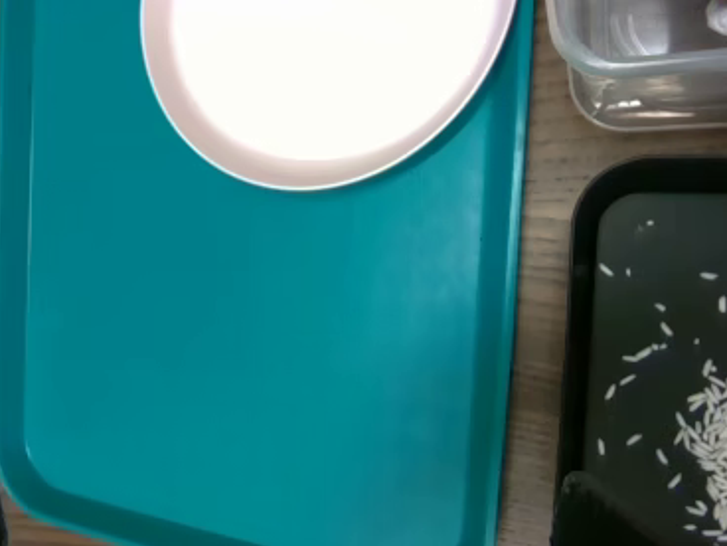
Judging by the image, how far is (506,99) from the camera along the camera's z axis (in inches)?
11.39

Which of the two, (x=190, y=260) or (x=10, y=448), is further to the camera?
(x=10, y=448)

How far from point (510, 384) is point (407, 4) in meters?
0.178

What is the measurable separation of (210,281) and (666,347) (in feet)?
0.703

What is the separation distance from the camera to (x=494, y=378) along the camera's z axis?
29.0cm

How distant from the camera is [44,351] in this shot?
0.376 meters

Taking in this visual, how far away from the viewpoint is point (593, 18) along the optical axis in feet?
0.919

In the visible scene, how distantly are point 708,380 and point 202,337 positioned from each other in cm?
23.3

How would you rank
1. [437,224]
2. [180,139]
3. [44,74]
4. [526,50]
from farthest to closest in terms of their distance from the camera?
[44,74]
[180,139]
[437,224]
[526,50]

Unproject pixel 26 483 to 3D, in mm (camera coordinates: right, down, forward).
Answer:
(-210, 132, 374)

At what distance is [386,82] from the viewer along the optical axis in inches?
11.89

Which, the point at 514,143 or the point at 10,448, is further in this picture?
the point at 10,448

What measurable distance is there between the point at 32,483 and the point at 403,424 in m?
0.242

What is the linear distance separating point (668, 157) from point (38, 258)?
34.0 centimetres

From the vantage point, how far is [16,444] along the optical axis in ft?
1.244

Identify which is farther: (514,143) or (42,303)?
(42,303)

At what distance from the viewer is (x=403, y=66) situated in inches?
11.78

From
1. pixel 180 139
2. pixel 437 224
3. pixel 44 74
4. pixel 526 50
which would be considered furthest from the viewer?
pixel 44 74

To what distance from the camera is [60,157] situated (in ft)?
1.204

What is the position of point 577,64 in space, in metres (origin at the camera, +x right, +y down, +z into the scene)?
(0.059, -0.059, 0.189)

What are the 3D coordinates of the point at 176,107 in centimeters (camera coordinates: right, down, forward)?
(-9.7, -8.6, 32.2)

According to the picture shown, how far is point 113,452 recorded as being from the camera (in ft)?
1.189

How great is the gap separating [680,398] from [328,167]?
17.8 cm
